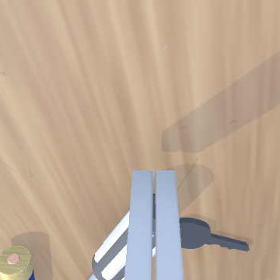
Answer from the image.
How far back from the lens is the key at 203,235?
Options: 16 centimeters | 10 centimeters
16 centimeters
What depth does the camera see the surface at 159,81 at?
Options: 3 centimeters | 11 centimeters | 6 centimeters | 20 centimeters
11 centimeters
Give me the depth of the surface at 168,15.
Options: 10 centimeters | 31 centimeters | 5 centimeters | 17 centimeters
10 centimeters
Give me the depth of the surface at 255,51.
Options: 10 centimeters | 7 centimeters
10 centimeters
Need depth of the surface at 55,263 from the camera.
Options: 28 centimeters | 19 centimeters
19 centimeters
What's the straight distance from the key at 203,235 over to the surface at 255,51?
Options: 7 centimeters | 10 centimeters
10 centimeters
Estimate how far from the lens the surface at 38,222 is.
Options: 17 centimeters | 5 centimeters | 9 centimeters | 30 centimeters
17 centimeters
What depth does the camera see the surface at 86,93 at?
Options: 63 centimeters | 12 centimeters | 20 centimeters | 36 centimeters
12 centimeters
